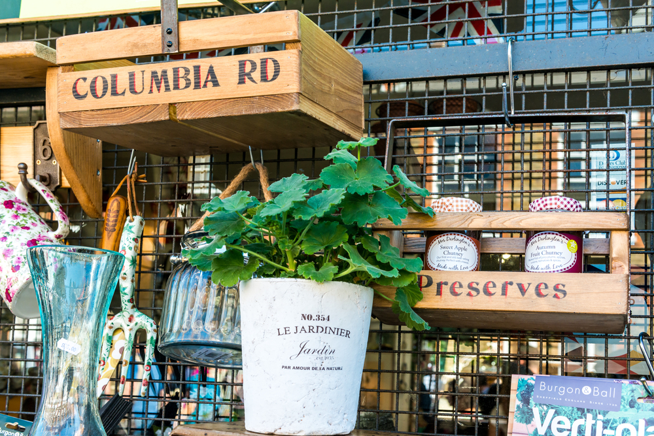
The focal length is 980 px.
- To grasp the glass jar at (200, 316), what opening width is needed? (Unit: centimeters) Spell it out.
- Eleven centimetres
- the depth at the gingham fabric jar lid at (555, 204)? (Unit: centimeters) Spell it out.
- One hundred twenty-four centimetres
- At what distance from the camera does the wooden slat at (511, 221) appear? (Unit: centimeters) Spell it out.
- One hundred twenty centimetres
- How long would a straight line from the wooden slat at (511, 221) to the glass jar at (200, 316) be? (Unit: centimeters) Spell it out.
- Forty-three centimetres
